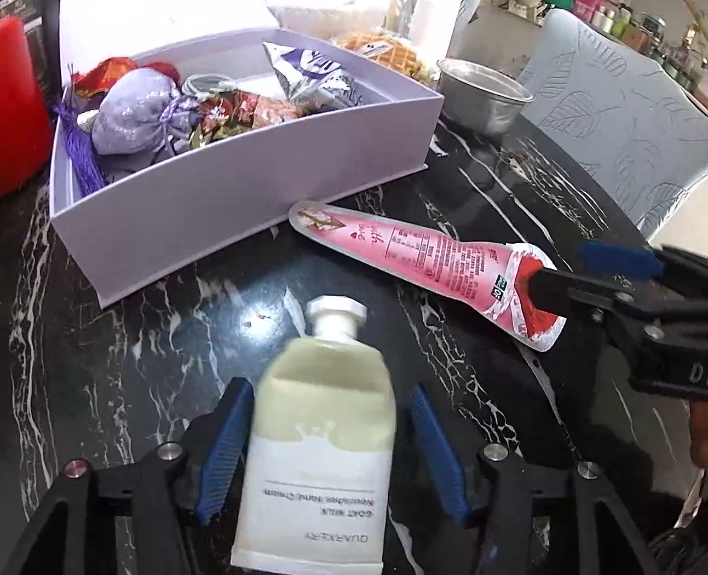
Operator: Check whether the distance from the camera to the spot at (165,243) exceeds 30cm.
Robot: no
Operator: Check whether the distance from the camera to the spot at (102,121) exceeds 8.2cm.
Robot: yes
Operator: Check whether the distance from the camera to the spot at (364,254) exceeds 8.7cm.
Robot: yes
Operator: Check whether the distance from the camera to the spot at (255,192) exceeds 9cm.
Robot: yes
